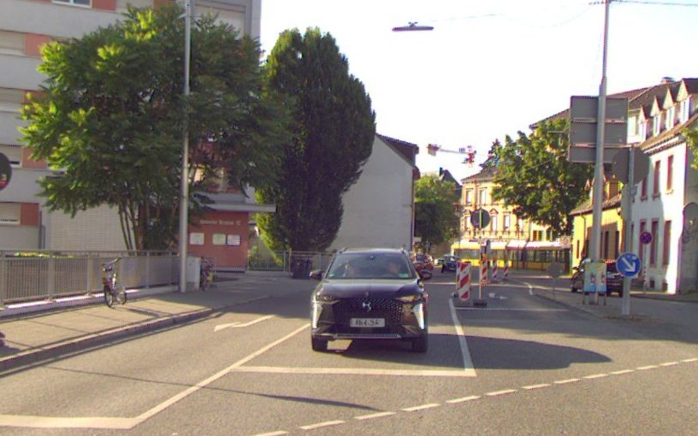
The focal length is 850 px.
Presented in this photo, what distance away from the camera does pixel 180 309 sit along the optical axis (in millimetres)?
20758

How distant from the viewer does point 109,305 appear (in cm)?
1974

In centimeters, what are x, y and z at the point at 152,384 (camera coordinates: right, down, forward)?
(-233, 189, 979)

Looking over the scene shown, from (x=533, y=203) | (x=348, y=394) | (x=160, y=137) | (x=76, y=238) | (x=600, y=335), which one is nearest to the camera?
(x=348, y=394)

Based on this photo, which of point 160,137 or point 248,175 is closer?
point 160,137

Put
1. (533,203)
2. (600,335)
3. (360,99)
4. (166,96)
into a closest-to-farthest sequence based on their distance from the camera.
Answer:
(600,335) < (166,96) < (360,99) < (533,203)

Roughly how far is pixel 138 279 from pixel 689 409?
18.9m

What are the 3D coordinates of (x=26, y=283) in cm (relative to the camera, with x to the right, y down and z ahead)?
(-698, 135, 1776)

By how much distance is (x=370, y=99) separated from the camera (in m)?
59.1

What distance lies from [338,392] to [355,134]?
159 ft

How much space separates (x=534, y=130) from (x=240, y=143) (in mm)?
56347

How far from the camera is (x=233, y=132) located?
97.7ft

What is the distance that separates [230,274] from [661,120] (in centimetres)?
2501

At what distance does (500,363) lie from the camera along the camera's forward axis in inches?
468

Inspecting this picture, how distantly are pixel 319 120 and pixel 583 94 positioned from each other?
31.0 meters

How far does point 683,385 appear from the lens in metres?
10.1

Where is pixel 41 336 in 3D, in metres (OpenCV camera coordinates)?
(-5.15, 1.91, 13.73)

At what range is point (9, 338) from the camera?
1313cm

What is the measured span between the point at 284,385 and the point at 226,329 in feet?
23.5

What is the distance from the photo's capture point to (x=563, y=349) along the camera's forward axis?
13.7 meters

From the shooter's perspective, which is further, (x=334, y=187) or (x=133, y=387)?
(x=334, y=187)

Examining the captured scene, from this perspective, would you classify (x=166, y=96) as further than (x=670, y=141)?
No

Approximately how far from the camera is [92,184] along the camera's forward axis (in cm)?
2752
